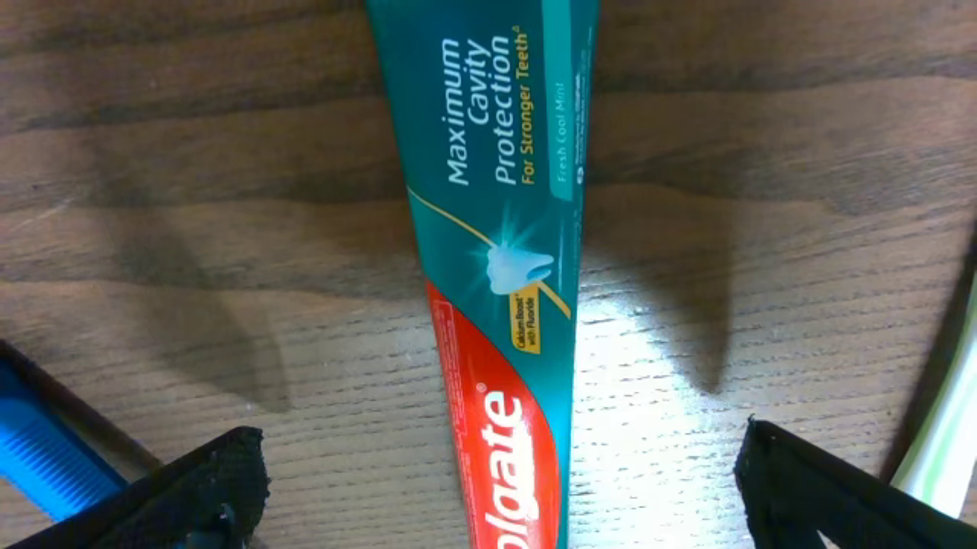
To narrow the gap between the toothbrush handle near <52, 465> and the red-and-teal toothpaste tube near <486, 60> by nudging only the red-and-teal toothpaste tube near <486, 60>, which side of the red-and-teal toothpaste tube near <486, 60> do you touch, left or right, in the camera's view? right
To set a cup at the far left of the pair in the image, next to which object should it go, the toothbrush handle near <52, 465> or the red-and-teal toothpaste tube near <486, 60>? the toothbrush handle
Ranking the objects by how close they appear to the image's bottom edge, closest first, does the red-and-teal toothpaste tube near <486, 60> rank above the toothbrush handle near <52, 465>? no
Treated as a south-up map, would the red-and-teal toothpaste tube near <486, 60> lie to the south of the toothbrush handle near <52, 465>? yes
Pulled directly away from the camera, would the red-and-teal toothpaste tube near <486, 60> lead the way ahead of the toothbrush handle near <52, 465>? no
